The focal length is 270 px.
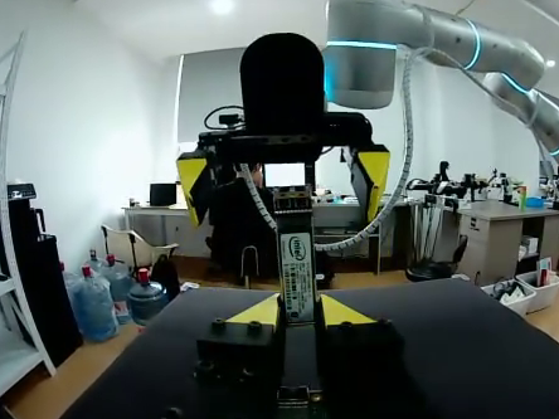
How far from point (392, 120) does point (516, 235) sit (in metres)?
1.902

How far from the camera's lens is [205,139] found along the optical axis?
0.683 feet

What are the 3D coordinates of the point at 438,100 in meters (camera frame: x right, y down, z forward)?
(1.880, -1.297, 2.541)

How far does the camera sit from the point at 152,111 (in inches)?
114.54

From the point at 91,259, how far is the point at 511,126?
439.8 cm

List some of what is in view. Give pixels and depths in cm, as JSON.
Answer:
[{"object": "module", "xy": [297, 259], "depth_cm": 10.8}]

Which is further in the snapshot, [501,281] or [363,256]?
[363,256]

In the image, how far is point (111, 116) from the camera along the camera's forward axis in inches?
84.10

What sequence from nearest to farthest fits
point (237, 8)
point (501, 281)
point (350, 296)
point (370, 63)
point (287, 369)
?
point (370, 63)
point (287, 369)
point (350, 296)
point (501, 281)
point (237, 8)

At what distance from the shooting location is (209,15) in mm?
1959

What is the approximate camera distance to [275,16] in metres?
2.057

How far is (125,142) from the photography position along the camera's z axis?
7.984 ft

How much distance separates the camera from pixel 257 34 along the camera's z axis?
7.958ft

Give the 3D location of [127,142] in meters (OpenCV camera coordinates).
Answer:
(-1.665, -0.698, 2.483)

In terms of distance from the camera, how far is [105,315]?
1.334 meters

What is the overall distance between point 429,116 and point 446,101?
12.22 inches

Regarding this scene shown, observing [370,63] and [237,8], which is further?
[237,8]

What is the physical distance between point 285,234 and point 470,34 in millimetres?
430
